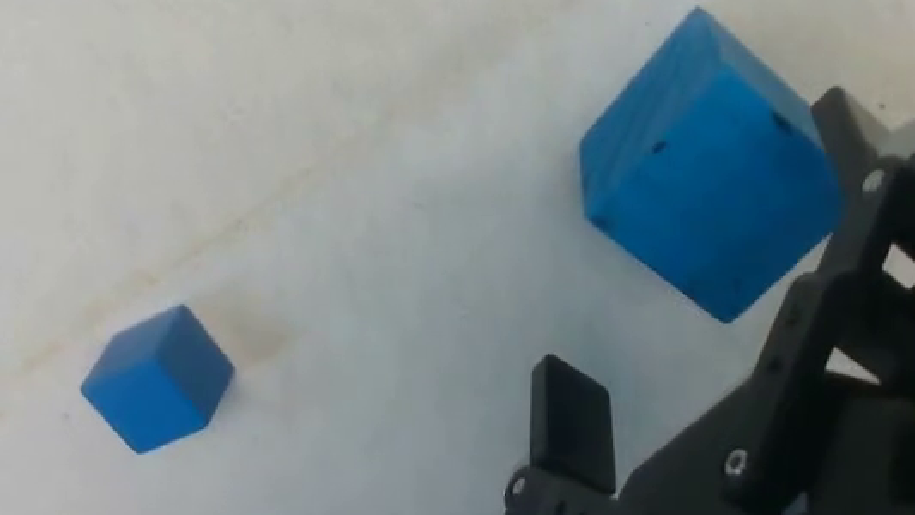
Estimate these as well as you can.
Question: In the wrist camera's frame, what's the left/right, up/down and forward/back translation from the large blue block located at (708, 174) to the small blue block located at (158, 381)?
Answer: Left by 15.2 cm / down by 4.8 cm / forward by 6.3 cm

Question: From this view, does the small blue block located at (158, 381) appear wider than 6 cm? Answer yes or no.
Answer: No

